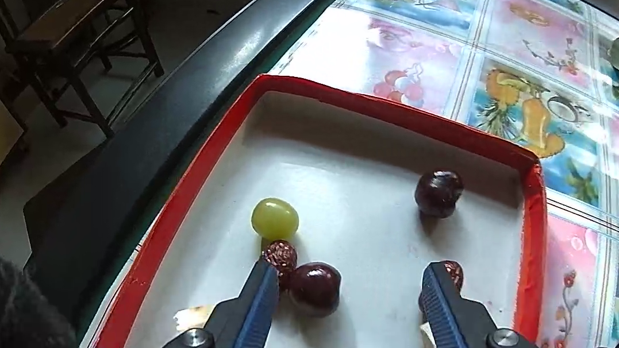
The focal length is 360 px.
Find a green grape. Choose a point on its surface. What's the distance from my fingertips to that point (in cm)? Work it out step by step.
Where the fingertips would meet: at (349, 270), depth ≈ 13.1 cm
Green grape: at (275, 221), depth ≈ 18.9 cm
Ahead = object depth - fingertip depth = 18.9 - 13.1 = 5.8 cm
Right of the fingertips ≈ -4.0 cm
Down from the fingertips ≈ -1.1 cm
Straight-line distance = √(ahead² + right² + down²) = √(5.8² + (-4.0)² + (-1.1)²) = 7.1 cm
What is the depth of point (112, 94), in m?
1.273
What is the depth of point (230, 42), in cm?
29.3
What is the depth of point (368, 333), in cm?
17.6
